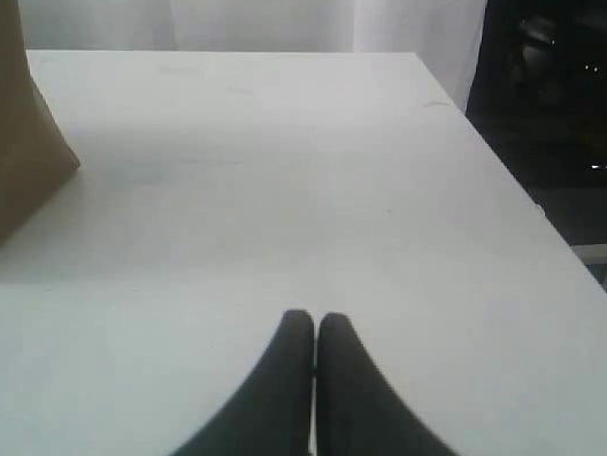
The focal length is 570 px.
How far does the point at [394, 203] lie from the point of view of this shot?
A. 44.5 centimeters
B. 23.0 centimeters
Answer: A
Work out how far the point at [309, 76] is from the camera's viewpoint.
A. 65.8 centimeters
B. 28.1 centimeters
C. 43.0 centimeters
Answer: A
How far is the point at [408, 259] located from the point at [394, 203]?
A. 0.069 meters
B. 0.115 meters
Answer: A
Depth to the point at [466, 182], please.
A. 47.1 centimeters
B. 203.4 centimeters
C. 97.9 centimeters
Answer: A
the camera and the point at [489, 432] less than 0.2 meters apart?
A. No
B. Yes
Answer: A
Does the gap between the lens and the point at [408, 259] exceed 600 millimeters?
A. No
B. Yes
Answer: A
